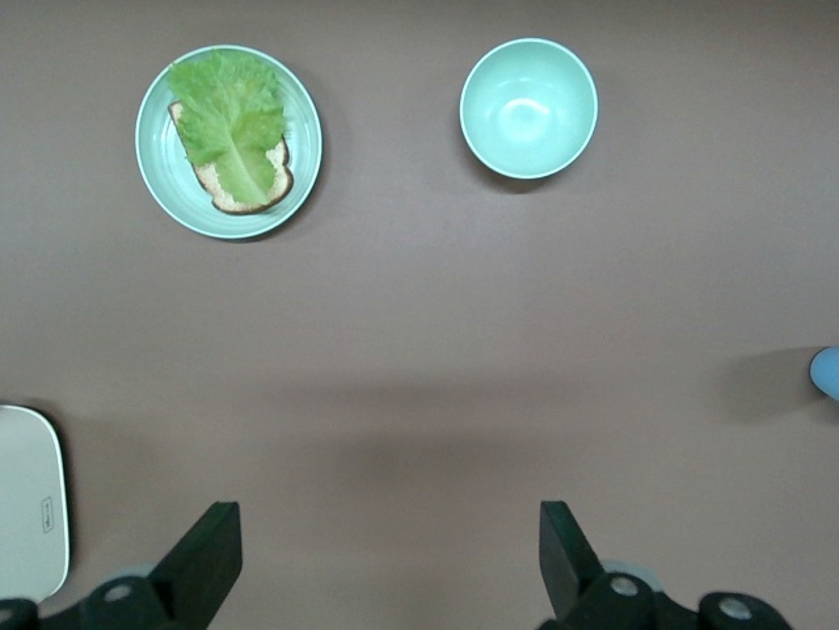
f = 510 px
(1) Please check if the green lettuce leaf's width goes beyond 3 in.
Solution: yes
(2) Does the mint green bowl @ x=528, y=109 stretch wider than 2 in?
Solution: yes
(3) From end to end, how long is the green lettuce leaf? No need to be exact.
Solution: about 6 in
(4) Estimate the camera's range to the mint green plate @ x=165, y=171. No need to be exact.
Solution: about 21 in
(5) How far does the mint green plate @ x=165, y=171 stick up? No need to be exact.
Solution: about 1 in
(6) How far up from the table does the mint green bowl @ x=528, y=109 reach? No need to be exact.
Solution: about 2 in
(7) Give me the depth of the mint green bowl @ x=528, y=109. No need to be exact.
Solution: about 21 in
